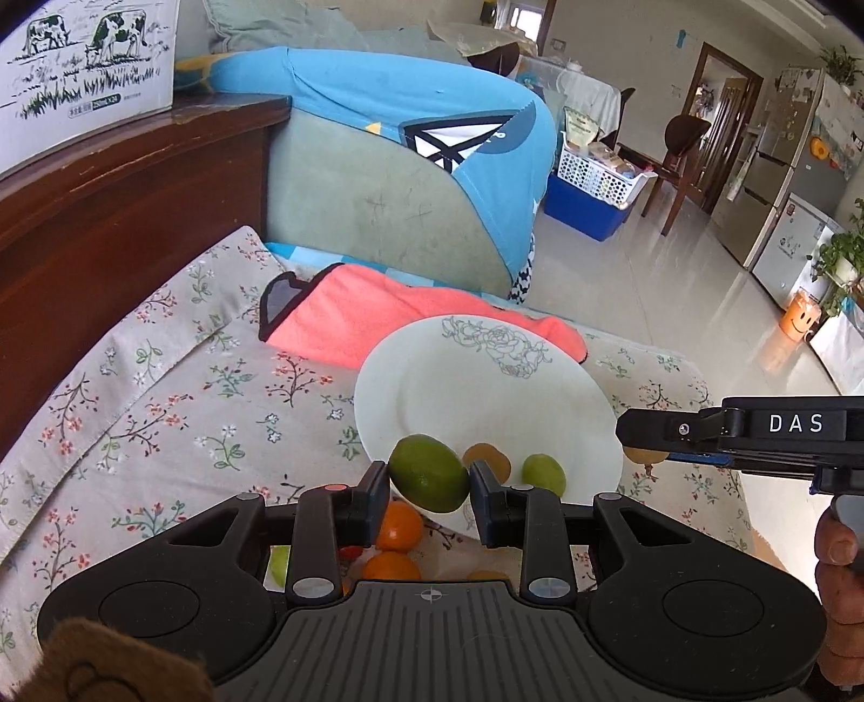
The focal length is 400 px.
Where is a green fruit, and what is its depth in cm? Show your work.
Location: (430, 476)
Opposite edges: (413, 503), (445, 445)
Span in pixels = √((445 - 413)² + (503 - 445)²) = 66 px
Real span ≈ 2.4 cm
Distance = focal length × real span / span in pixels = 400 × 2.4 / 66 = 14.5 cm
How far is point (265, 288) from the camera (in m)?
0.38
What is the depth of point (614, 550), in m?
0.07
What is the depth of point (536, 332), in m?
0.37
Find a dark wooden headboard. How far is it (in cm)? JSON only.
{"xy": [109, 230], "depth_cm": 21.5}
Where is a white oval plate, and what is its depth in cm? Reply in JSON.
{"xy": [463, 381], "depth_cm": 31.7}
